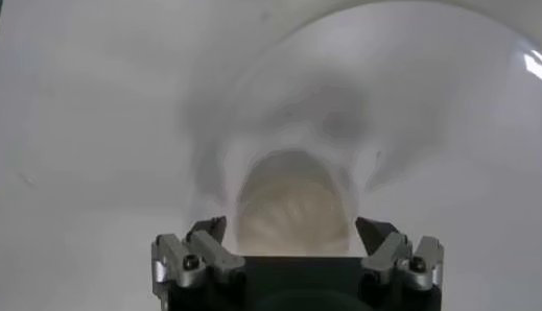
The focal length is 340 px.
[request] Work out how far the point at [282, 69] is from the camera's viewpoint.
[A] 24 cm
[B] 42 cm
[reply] A
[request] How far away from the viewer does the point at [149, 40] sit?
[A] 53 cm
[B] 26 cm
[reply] B
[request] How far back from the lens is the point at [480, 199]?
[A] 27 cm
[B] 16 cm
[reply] A
